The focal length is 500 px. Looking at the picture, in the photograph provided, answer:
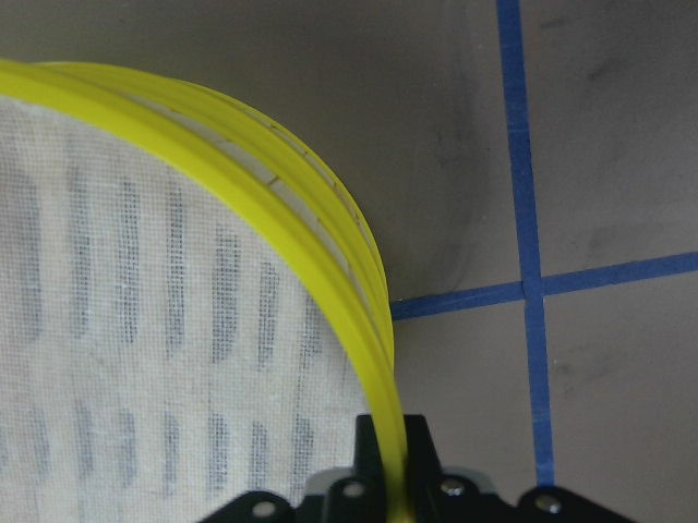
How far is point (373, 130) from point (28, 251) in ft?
0.47

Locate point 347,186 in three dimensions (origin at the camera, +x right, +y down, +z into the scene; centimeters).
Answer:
(-0.4, -3.3, 23.5)

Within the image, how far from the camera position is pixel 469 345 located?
25.7 centimetres

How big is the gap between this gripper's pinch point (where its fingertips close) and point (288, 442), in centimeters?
3.2

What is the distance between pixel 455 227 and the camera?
0.24m

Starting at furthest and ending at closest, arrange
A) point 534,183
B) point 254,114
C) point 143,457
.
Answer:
point 534,183 > point 254,114 > point 143,457

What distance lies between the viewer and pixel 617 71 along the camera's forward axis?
0.742 ft

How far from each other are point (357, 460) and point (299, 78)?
16.3cm

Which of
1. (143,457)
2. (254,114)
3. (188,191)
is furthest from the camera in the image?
(254,114)

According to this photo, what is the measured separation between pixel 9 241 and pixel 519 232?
0.20 meters

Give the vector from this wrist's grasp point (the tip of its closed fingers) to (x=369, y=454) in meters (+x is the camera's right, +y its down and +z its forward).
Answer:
(-0.007, -0.009, -0.028)

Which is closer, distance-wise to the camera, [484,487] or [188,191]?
[484,487]

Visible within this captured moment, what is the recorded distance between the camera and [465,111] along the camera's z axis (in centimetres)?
22.8

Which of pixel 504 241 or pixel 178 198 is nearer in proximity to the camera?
pixel 178 198

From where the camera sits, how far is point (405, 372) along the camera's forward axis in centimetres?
26.0

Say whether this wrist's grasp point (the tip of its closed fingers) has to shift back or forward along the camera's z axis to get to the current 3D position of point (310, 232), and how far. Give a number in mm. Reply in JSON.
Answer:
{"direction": "back", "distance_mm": 46}

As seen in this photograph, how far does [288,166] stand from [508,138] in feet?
0.42

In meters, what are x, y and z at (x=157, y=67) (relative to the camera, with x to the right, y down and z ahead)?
(-0.086, -0.084, 0.220)

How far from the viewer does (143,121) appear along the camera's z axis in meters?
0.10

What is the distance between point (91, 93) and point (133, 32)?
0.454ft

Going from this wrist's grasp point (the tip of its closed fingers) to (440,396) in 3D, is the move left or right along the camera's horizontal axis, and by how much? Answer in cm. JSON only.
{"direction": "right", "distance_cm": 3.3}

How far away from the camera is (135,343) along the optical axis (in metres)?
0.15

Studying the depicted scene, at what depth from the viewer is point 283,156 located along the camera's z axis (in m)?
0.15

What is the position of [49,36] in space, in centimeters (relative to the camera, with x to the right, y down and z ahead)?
(-13.2, -9.6, 21.5)

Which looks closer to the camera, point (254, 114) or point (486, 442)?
point (254, 114)

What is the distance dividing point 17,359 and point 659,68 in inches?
10.93

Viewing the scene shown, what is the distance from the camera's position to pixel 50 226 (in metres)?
0.14
